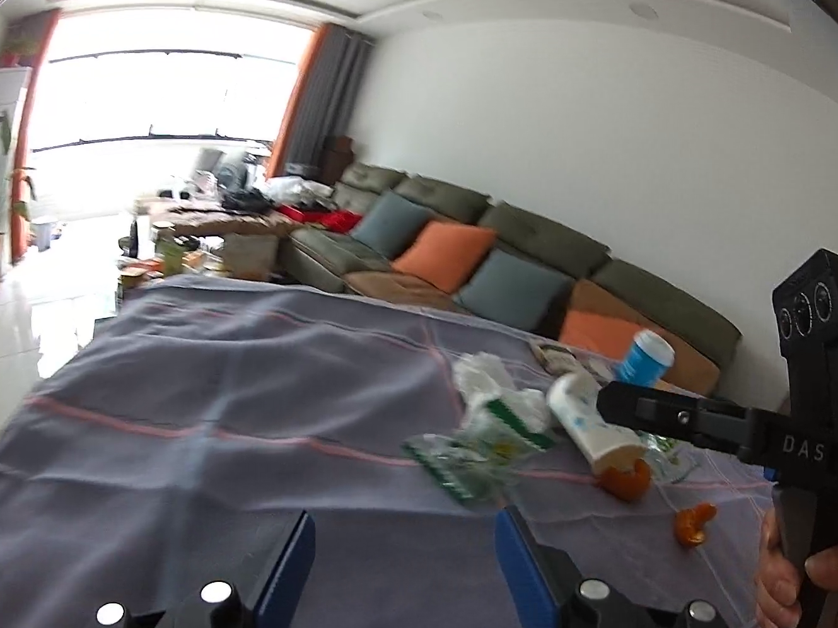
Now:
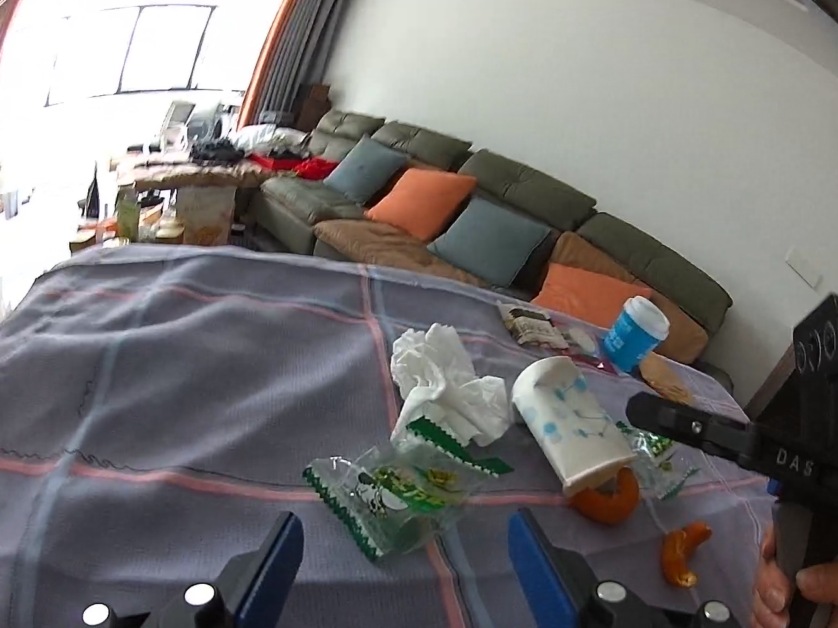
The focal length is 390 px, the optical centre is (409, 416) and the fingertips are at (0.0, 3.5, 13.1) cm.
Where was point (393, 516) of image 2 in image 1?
[477, 468]
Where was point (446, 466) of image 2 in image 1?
[507, 441]
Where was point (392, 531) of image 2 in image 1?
[473, 482]
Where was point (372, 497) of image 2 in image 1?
[462, 456]
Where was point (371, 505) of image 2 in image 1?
[461, 462]
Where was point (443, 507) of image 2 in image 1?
[505, 473]
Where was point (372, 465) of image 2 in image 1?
[456, 438]
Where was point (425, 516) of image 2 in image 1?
[494, 477]
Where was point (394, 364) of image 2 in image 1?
[456, 378]
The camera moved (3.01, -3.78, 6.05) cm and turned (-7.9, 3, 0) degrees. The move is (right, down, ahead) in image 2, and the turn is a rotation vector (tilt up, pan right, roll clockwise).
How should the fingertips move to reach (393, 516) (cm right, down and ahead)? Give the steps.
Same point in image 1: (477, 468)
Lens distortion: small
Corrected for the turn = (477, 468) rotated by (7.9, -3, 0) degrees = (456, 414)
Disparity in y = 414 − 516 = -102 px
Pixels from centre = 414 − 416 = -2 px
Depth = (focal length × move down − pixels from centre × move ahead) ÷ disparity = (390 × (-3.78) − (-2) × 6.05) ÷ (-102) = (-1474.2 − (-12.1)) ÷ (-102) = -1462.1 ÷ (-102) = 14.3 cm
Right of the camera = (x − centre x) × depth ÷ focal length = (393 − 409) × 14.3 ÷ 390 = -0.6 cm
Down from the camera = (y − centre y) × depth ÷ focal length = (516 − 416) × 14.3 ÷ 390 = 3.7 cm
From the fingertips = (right, down, depth) − fingertips = (-0.6, 3.7, 14.3) − (0.0, 3.5, 13.1) = (-0.6, 0.2, 1.2) cm
Is that point where the fingertips would close? maybe
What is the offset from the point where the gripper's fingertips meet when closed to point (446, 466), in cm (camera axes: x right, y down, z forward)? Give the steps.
Same point in image 1: (507, 441)
Lens distortion: small
Corrected for the turn = (507, 441) rotated by (7.9, -3, 0) degrees = (486, 387)
Disparity in y = 387 − 466 = -79 px
Pixels from centre = 387 − 416 = -29 px
Depth = (focal length × move down − pixels from centre × move ahead) ÷ disparity = (390 × (-3.78) − (-29) × 6.05) ÷ (-79) = (-1474.2 − (-175.45)) ÷ (-79) = -1298.75 ÷ (-79) = 16.4 cm
Right of the camera = (x − centre x) × depth ÷ focal length = (446 − 409) × 16.4 ÷ 390 = 1.6 cm
Down from the camera = (y − centre y) × depth ÷ focal length = (466 − 416) × 16.4 ÷ 390 = 2.1 cm
From the fingertips = (right, down, depth) − fingertips = (1.6, 2.1, 16.4) − (0.0, 3.5, 13.1) = (1.6, -1.4, 3.3) cm
Is that point where the fingertips would close? no
